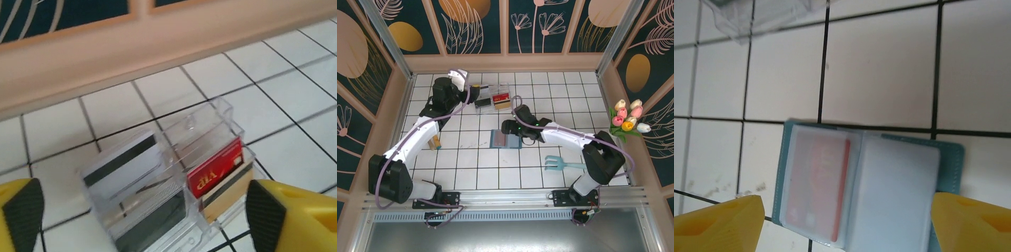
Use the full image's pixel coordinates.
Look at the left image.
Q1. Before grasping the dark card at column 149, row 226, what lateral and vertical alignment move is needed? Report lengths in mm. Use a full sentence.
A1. Aiming the tool tip at the dark card at column 149, row 226 without moving forward requires 7 millimeters to the right and 173 millimeters down.

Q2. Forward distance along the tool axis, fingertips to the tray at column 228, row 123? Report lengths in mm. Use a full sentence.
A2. The remaining forward travel before the fingers are even with the tray at column 228, row 123 is 304 millimeters.

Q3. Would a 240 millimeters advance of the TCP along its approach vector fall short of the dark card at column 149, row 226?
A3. nope

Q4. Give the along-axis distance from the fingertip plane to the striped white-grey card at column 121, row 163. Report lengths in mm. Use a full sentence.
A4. The gripper's remaining advance to be level with the striped white-grey card at column 121, row 163 is 151 millimeters.

